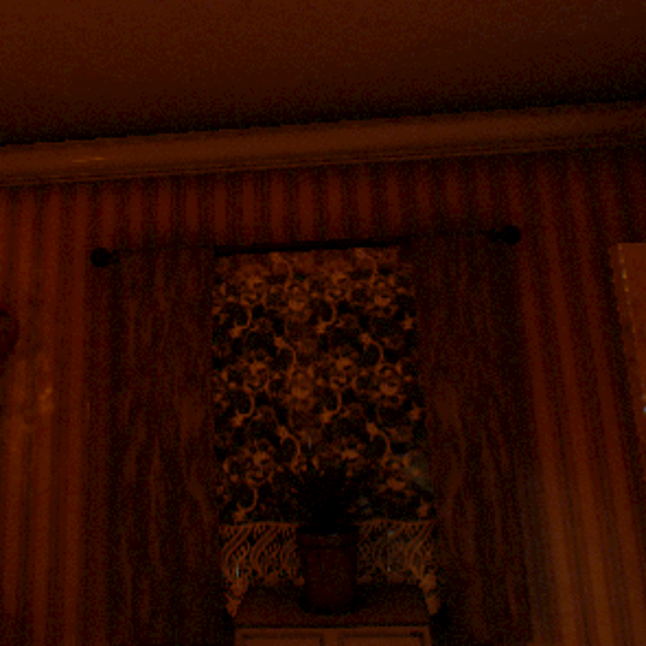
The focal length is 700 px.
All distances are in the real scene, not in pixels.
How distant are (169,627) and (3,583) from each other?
0.91 meters

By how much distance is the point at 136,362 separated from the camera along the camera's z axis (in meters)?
3.68

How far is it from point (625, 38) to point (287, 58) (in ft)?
4.84

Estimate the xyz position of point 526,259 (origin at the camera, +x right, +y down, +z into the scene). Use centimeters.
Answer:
(106, -37, 378)

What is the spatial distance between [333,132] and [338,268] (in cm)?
75

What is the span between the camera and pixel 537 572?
367 cm

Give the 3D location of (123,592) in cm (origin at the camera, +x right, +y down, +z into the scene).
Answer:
(-99, 127, 360)

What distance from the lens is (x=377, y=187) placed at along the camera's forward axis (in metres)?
3.83

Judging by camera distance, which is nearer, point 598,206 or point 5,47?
point 5,47

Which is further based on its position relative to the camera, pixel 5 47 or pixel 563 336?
pixel 563 336

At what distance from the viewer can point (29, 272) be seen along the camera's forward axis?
12.6 ft

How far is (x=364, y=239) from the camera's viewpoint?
3.69 metres

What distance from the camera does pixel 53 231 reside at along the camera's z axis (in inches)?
152

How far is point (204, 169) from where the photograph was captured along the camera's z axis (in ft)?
12.5

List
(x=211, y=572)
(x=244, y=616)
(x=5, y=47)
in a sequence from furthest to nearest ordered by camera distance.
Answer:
1. (x=211, y=572)
2. (x=244, y=616)
3. (x=5, y=47)

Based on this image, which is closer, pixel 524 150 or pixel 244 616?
pixel 244 616

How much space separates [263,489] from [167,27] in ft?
140

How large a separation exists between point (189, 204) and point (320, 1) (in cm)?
163

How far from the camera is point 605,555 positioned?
3664 millimetres

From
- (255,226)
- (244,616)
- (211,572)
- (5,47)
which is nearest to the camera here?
(5,47)

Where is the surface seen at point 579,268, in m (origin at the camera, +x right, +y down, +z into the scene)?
(1.32, -0.32, 3.77)

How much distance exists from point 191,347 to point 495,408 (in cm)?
155

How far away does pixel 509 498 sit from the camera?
359 centimetres
